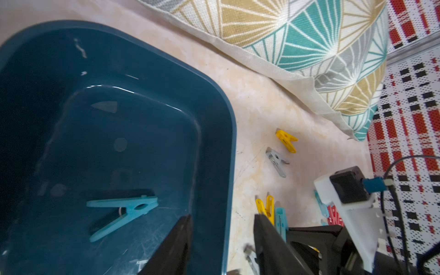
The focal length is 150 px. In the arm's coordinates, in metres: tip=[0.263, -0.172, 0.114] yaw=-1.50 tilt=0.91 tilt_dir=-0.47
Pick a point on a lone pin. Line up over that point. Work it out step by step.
Lone pin: pixel (123, 212)
Going straight down, the gripper lands at: (174, 205)
Error right in the picture: about -0.048 m
Error up in the picture: about -0.003 m
Picture right, in the arm's axes = (cos(yaw), sin(yaw)) = (cos(-1.50), sin(-1.50)) = (0.071, -0.997)
Picture up, in the arm's axes = (-sin(yaw), cos(yaw)) = (0.997, 0.071)
Move = error right * picture right + error up * picture up = -0.048 * (0.071, -0.997) + (-0.003) * (0.997, 0.071) = (-0.006, 0.048) m
Goal = tip + move = (0.263, -0.172) + (-0.006, 0.048) = (0.257, -0.124) m
Length of the move = sqrt((-0.006)^2 + 0.048^2) = 0.048 m
Lined up already (within 0.02 m)? 0.048 >= 0.02, so no
